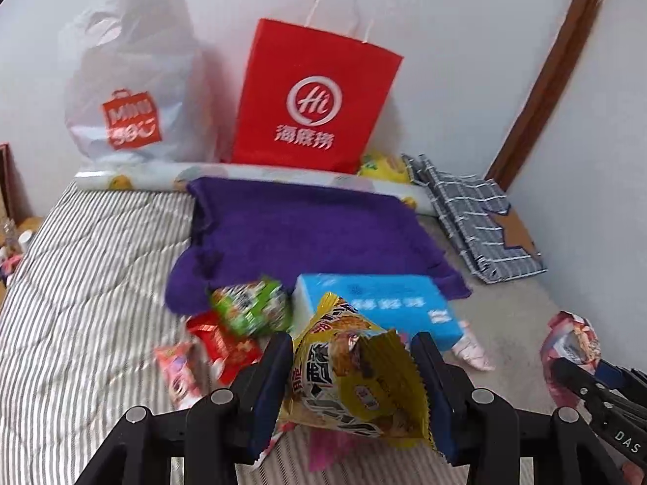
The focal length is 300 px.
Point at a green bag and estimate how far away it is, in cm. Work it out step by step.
Location: (250, 306)
Edges: (247, 284), (259, 338)
Span in pixels = √((259 − 247)² + (338 − 284)²) = 55 px
True span ≈ 4.5 cm
Distance from the camera = focal length × true span / span in pixels = 300 × 4.5 / 55 = 24.5 cm
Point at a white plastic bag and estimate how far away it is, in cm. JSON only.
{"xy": [130, 82], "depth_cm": 26.3}
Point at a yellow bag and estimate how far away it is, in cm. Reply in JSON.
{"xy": [356, 378], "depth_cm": 9.3}
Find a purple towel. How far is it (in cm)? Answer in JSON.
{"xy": [308, 230], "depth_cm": 41.7}
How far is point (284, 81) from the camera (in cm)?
39.0
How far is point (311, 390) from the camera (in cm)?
9.6
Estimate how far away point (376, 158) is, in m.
0.602
